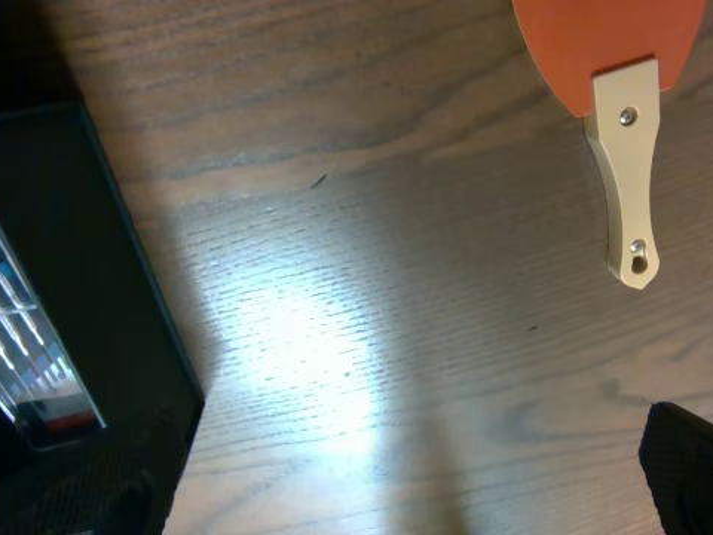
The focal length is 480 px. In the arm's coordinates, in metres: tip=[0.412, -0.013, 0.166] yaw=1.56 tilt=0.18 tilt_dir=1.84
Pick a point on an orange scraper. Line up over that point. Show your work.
Orange scraper: pixel (609, 45)
Spot straight below the gripper: (354, 207)
Error right in the picture ~ 0.124 m
Error up in the picture ~ 0.081 m
Picture right, in the arm's axes = (cos(yaw), sin(yaw)) = (cos(1.56), sin(1.56)) = (0.011, 1.000)
Picture up, in the arm's axes = (-sin(yaw), cos(yaw)) = (-1.000, 0.011)
Move = error right * picture right + error up * picture up = 0.124 * (0.011, 1.000) + 0.081 * (-1.000, 0.011) = (-0.080, 0.125) m
New position = tip + move = (0.412, -0.013) + (-0.080, 0.125) = (0.332, 0.112) m
Distance to move = sqrt((-0.080)**2 + 0.125**2) = 0.148 m
Lined up already (within 0.02 m)? 0.148 >= 0.02, so no
